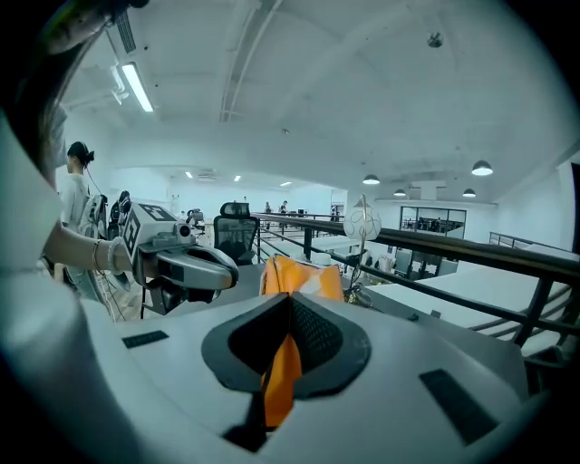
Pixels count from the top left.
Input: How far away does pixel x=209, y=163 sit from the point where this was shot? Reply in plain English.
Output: 3.28 meters or so.
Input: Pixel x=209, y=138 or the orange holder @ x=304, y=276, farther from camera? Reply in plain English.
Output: I think pixel x=209, y=138.
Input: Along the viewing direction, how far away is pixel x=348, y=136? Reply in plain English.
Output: The camera is 3.01 meters from pixel x=348, y=136.
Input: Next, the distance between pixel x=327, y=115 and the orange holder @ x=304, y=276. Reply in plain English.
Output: Roughly 3.56 meters.
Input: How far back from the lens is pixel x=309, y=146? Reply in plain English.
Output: That's 3.46 meters.
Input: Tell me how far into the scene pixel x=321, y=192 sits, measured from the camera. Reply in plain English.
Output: About 5.35 meters.
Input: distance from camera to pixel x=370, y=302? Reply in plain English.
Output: It's roughly 0.42 meters from the lens.
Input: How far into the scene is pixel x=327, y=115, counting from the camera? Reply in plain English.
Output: Looks like 2.47 meters.
